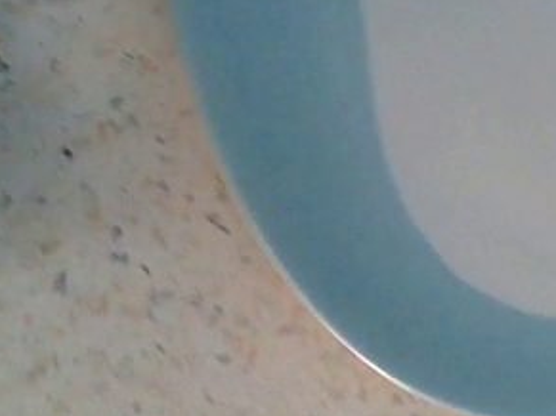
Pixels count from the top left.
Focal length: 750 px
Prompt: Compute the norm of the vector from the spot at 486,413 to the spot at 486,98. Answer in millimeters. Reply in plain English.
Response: 71 millimetres

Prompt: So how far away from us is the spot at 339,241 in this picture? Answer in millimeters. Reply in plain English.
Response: It's roughly 140 millimetres from the lens.

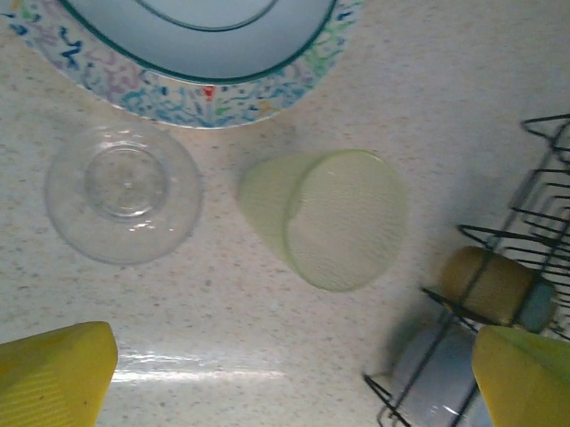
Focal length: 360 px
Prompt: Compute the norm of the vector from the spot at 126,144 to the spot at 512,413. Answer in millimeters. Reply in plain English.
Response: 247 millimetres

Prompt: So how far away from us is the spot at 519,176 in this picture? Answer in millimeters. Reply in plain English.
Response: It's roughly 421 millimetres from the lens.

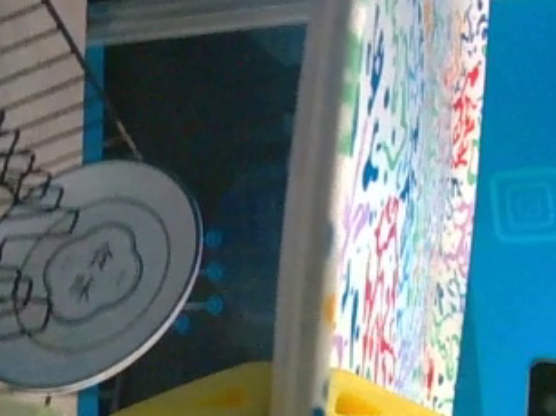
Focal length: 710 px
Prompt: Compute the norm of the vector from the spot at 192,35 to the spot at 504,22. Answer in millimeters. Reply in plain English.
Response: 364 millimetres

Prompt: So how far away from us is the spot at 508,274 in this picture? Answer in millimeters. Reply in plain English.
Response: It's roughly 733 millimetres from the lens.

